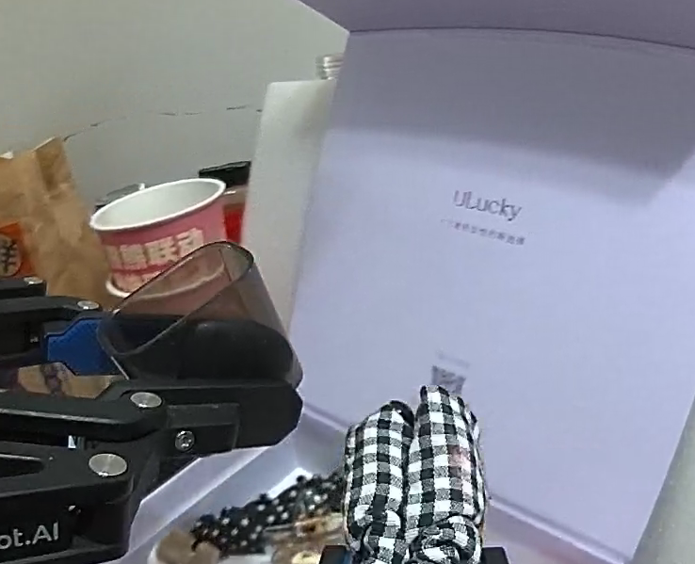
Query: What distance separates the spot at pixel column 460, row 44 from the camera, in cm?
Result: approximately 27.4 cm
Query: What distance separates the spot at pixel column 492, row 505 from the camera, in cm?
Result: approximately 25.8 cm
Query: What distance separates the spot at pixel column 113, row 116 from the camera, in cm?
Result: approximately 69.1 cm
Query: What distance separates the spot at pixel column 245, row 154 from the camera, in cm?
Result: approximately 61.4 cm
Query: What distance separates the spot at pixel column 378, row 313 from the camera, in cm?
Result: approximately 30.4 cm
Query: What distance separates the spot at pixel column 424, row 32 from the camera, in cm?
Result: approximately 28.8 cm
